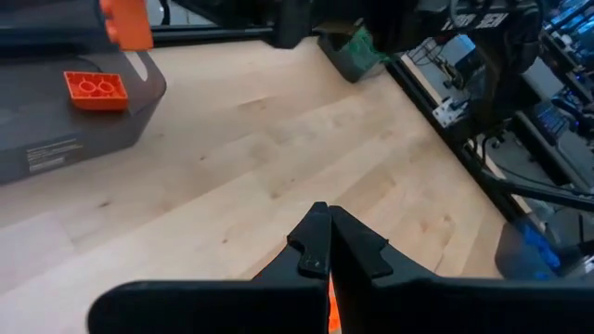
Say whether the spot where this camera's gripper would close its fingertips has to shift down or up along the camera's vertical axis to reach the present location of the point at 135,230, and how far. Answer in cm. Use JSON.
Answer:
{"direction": "down", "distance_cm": 3.8}

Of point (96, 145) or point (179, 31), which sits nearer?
point (96, 145)

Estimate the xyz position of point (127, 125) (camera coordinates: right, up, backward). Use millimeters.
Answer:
(-159, 41, -275)

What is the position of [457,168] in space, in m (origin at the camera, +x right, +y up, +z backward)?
(0.377, 0.004, -0.715)

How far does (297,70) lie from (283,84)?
2.46 inches

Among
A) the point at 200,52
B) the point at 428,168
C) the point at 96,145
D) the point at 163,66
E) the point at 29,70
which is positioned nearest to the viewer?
the point at 96,145

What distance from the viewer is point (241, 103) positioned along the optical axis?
43.5 cm

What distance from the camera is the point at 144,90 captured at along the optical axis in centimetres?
30.1

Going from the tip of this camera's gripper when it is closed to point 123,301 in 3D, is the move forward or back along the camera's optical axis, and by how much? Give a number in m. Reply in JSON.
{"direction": "back", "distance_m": 0.074}

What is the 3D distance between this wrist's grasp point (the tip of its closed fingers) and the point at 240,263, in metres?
0.237

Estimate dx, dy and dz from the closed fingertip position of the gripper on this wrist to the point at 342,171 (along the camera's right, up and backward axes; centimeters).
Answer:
(5.9, 1.7, -37.4)

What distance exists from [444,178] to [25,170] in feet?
2.237

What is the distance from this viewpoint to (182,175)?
0.332m

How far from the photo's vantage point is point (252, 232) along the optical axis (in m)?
0.345

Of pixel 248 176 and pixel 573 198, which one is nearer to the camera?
pixel 248 176

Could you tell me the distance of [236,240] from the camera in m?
0.330

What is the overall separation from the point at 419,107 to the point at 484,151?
0.197 meters

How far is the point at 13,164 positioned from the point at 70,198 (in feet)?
0.162

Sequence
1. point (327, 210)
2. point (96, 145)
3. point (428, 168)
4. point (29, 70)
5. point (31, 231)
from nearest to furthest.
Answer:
1. point (327, 210)
2. point (31, 231)
3. point (96, 145)
4. point (29, 70)
5. point (428, 168)

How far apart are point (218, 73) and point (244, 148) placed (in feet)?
0.423

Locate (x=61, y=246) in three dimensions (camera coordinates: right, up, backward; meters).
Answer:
(-0.197, -0.063, -0.245)

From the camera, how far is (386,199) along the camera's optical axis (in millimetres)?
509

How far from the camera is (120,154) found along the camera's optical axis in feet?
1.007

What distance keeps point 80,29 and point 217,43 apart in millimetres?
195

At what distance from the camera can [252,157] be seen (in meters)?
0.398

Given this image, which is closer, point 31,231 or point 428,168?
point 31,231

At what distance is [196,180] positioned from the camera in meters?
0.338
